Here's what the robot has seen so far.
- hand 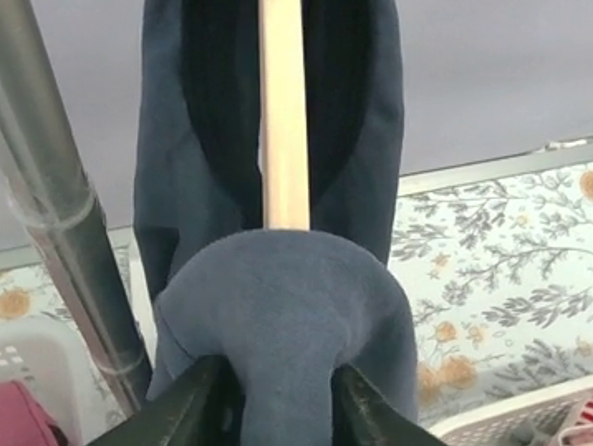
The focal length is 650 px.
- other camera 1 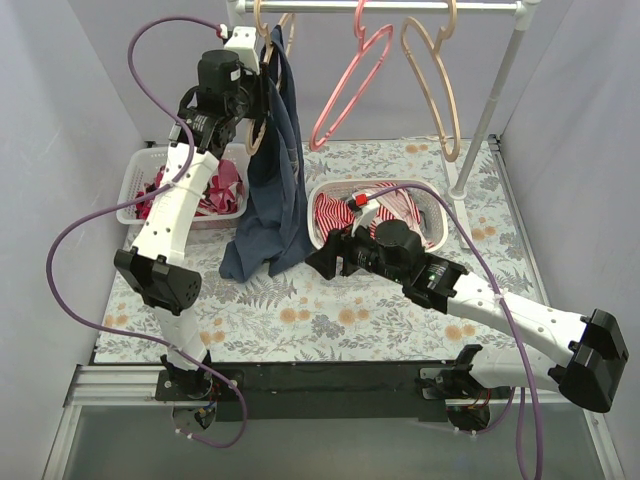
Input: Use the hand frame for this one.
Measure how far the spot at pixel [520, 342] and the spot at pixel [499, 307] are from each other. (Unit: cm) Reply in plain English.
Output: Looks like 3.6 centimeters.
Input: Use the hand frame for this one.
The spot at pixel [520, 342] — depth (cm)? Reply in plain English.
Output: That's 57.3 centimeters.
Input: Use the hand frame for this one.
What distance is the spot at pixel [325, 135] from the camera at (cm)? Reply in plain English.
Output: Roughly 18.9 centimeters from the viewpoint.
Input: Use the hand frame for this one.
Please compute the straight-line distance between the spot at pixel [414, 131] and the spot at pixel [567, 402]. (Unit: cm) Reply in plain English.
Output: They're about 27.4 centimeters apart.
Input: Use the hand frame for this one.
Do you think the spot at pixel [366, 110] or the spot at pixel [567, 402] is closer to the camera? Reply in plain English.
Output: I'd say the spot at pixel [366, 110].
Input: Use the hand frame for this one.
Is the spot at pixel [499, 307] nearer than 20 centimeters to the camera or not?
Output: no
